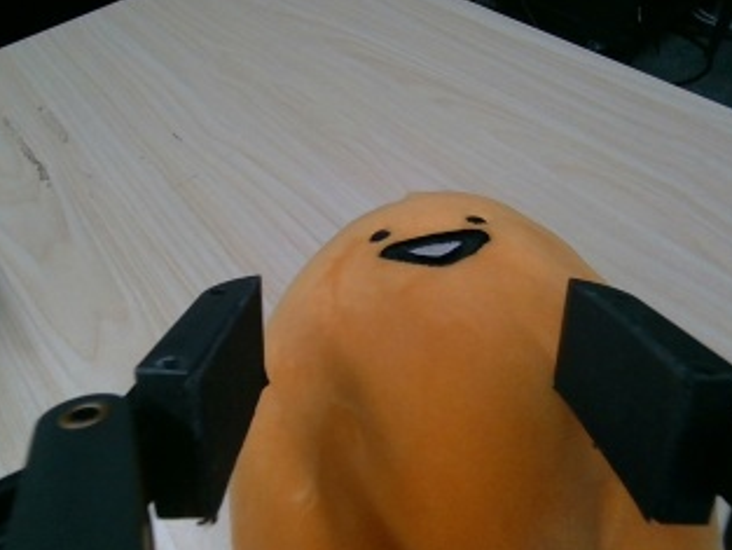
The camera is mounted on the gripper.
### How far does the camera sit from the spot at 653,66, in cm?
145.1

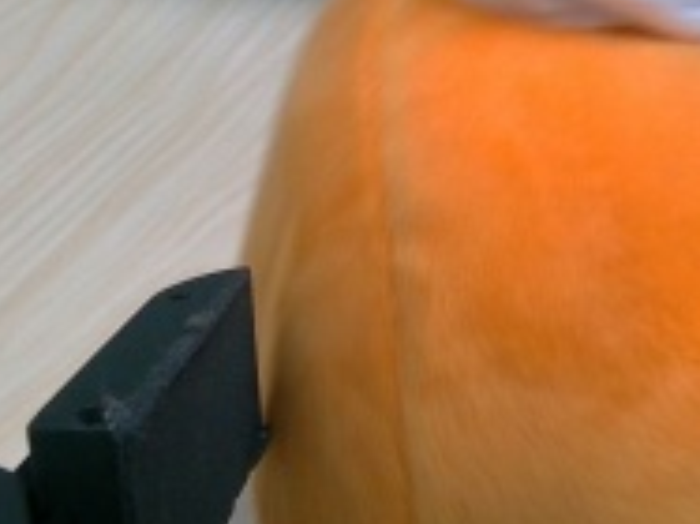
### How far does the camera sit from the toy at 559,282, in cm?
9.1

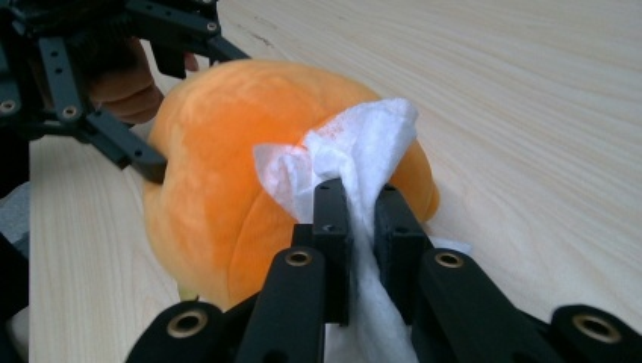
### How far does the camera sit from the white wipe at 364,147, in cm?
10.4

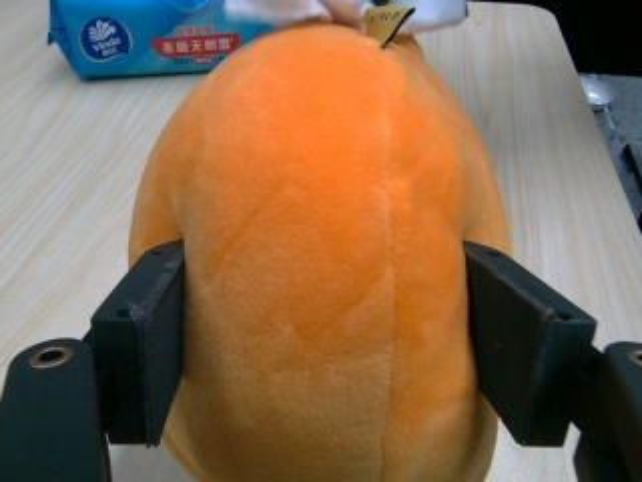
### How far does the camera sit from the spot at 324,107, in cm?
8.0

